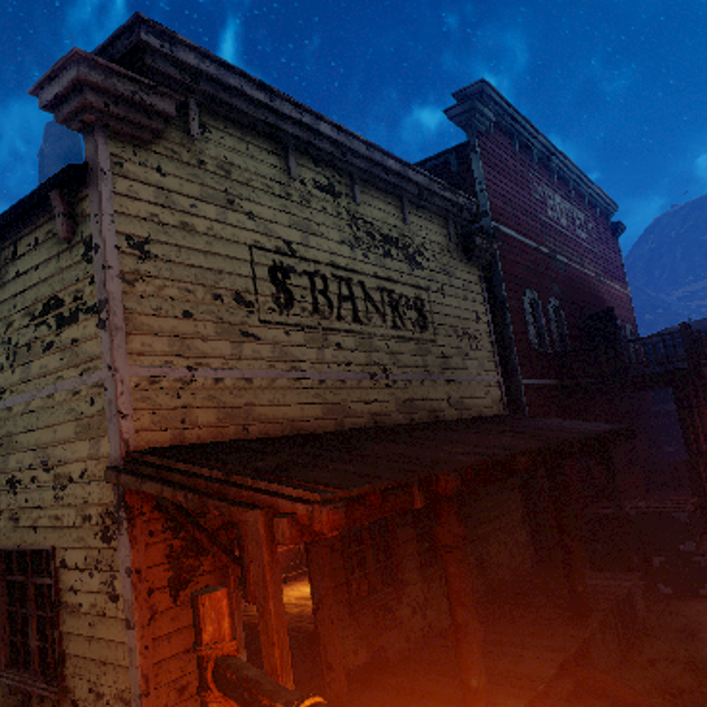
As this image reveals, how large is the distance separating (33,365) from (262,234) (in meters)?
3.34

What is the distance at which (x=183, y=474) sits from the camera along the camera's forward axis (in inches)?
201

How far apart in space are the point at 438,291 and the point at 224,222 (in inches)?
229

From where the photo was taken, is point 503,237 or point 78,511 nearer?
point 78,511

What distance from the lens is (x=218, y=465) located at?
5279mm

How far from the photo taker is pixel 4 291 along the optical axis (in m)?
7.01

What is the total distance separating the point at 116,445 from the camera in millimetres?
5626

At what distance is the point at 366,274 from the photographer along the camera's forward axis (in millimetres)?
10182

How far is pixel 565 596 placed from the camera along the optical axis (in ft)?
37.1

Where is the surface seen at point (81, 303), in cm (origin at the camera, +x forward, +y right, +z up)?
(609, -284, 53)

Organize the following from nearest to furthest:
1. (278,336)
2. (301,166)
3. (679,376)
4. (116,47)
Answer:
(116,47) → (278,336) → (301,166) → (679,376)

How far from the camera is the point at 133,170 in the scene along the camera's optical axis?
6420 mm

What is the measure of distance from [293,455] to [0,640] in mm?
4338

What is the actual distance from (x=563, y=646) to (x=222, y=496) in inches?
247

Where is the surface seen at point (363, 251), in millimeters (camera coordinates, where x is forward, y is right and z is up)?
(10245, 99, 1685)

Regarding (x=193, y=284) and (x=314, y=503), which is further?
(x=193, y=284)

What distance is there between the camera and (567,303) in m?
20.5

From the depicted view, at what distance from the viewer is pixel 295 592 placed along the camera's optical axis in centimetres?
1320

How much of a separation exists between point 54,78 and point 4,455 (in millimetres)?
4312

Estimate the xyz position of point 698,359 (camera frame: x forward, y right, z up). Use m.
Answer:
(17.19, 8.60, -0.13)

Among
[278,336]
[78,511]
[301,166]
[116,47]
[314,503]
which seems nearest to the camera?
[314,503]

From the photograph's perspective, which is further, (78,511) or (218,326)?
(218,326)

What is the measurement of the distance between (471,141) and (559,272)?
6.07m
